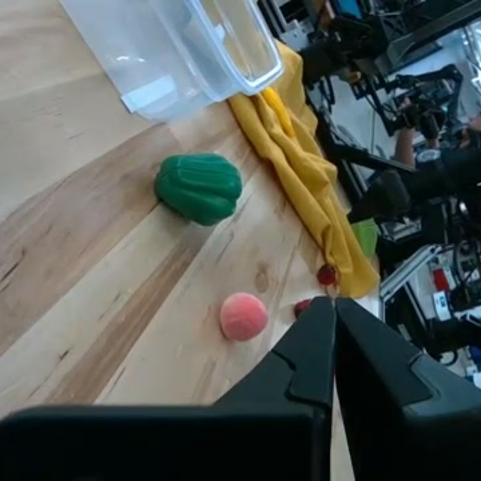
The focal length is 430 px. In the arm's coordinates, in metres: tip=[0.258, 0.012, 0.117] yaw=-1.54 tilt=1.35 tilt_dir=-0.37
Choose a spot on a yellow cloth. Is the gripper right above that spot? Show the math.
Yellow cloth: pixel (275, 120)
Going straight down, the gripper lands at: (3, 426)
Offset right in the image ≈ 0.125 m
Offset up in the image ≈ 0.382 m
Image right, in the arm's axes = (cos(yaw), sin(yaw)) = (cos(-1.54), sin(-1.54)) = (0.031, -1.000)
Image up, in the arm's axes = (-sin(yaw), cos(yaw)) = (1.000, 0.031)
Move = offset right × image right + offset up × image up = 0.125 × (0.031, -1.000) + 0.382 × (1.000, 0.031) = (0.386, -0.113) m
New position = tip + move = (0.258, 0.012) + (0.386, -0.113) = (0.644, -0.101) m
Length of the move = √(0.386² + (-0.113)²) = 0.402 m
Lined up (within 0.02 m)? 0.402 ≥ 0.02, so no
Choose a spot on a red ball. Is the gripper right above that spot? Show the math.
Red ball: pixel (242, 313)
Going straight down, the gripper lands at: (3, 426)
Offset right in the image ≈ 0.113 m
Offset up in the image ≈ 0.114 m
Image right, in the arm's axes = (cos(yaw), sin(yaw)) = (cos(-1.54), sin(-1.54)) = (0.031, -1.000)
Image up, in the arm's axes = (-sin(yaw), cos(yaw)) = (1.000, 0.031)
Move = offset right × image right + offset up × image up = 0.113 × (0.031, -1.000) + 0.114 × (1.000, 0.031) = (0.118, -0.109) m
New position = tip + move = (0.258, 0.012) + (0.118, -0.109) = (0.376, -0.097) m
Length of the move = √(0.118² + (-0.109)²) = 0.161 m
Lined up (within 0.02 m)? 0.161 ≥ 0.02, so no
